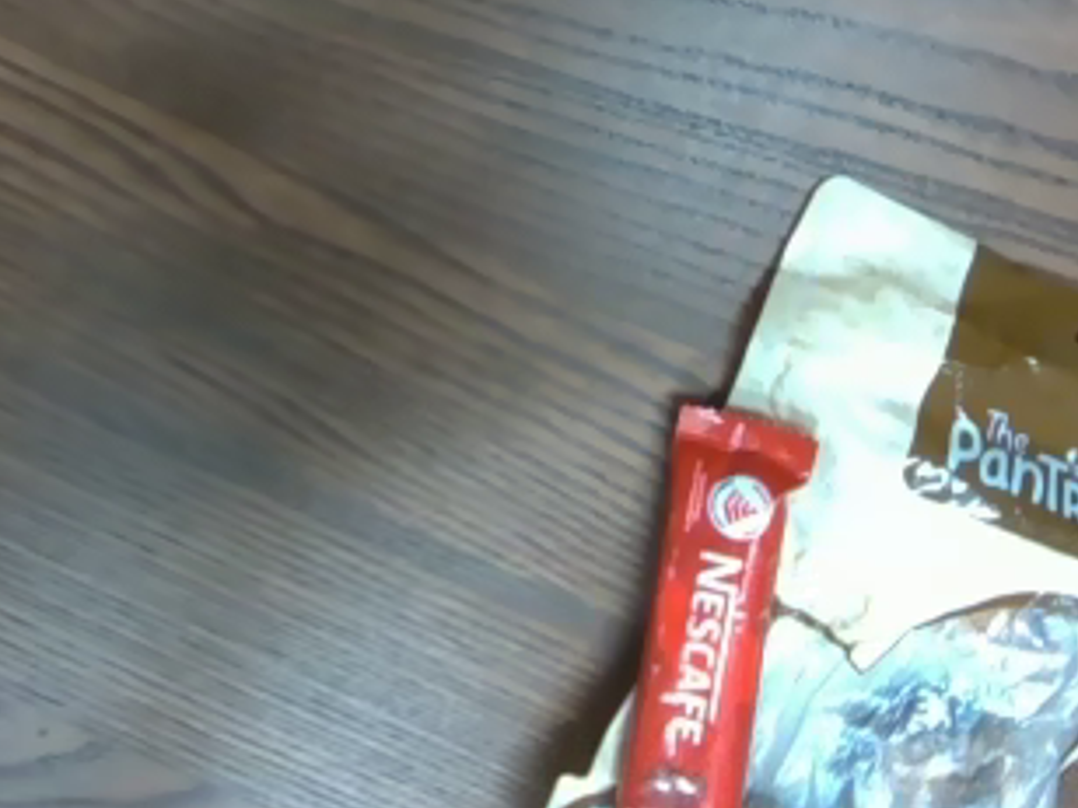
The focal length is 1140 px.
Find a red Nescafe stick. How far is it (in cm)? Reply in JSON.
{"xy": [743, 459], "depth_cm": 27.6}
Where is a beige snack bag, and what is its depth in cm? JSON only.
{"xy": [1069, 456], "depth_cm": 27.8}
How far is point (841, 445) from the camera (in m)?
0.277
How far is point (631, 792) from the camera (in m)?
0.277
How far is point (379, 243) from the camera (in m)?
0.282
